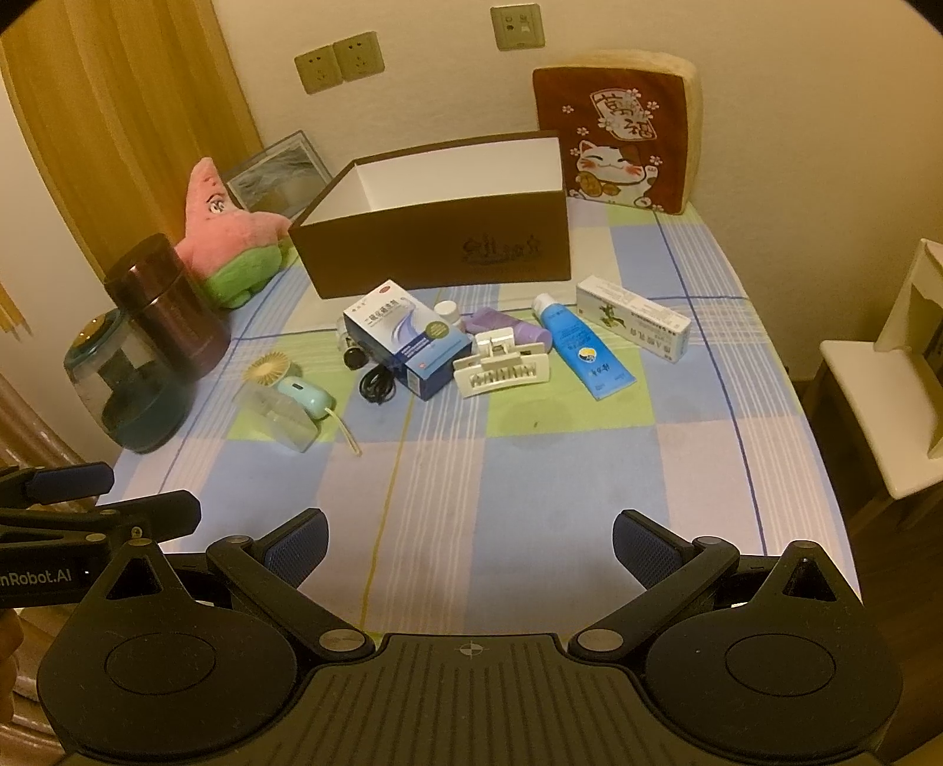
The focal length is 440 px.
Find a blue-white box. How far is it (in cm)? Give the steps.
Position in the image: (394, 328)
Edge pixels: (382, 363), (429, 308)
Apparent size = √((429 - 382)² + (363 - 308)²) = 72 px
True size ≈ 7.2 cm
Distance = focal length × true size / apparent size = 440 × 7.2 / 72 = 44.0 cm
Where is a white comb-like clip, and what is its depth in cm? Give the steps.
Position in the image: (499, 365)
Edge pixels: (454, 368), (545, 350)
Apparent size = √((545 - 454)² + (368 - 350)²) = 93 px
True size ≈ 8.8 cm
Distance = focal length × true size / apparent size = 440 × 8.8 / 93 = 41.6 cm
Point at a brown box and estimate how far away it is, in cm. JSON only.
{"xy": [476, 211], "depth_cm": 44.6}
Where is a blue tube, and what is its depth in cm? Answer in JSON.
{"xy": [577, 344], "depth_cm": 42.2}
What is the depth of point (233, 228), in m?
0.550
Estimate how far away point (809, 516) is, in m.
0.268
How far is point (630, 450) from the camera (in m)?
0.347
